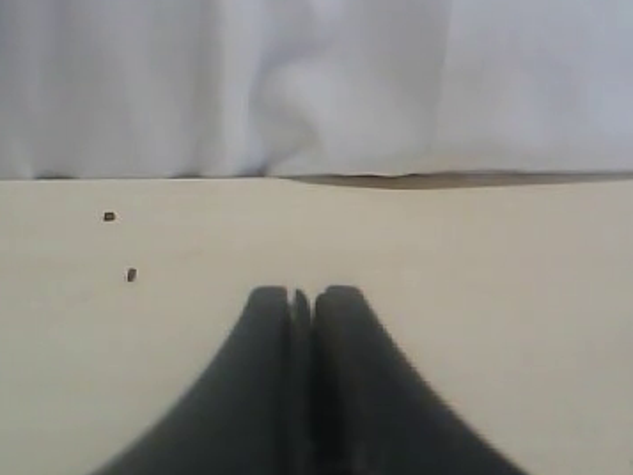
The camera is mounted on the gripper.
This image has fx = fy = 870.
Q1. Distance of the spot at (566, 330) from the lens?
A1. Close to 49.1 centimeters.

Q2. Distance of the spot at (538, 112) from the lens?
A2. Close to 64.8 centimeters.

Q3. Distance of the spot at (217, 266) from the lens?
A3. Close to 52.2 centimeters.

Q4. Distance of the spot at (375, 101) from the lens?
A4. Close to 61.7 centimeters.

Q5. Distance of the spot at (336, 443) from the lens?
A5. Close to 8.7 centimeters.

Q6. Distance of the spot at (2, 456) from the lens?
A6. Close to 37.4 centimeters.

